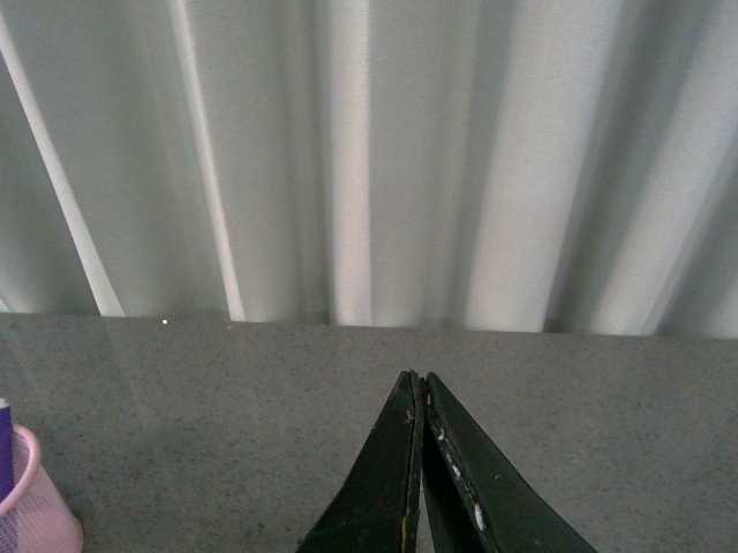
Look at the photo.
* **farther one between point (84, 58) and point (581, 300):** point (581, 300)
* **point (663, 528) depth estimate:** 34.5 centimeters
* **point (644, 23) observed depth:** 40.5 centimeters
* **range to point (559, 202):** 45.6 centimeters
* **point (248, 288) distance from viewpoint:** 54.1 centimeters
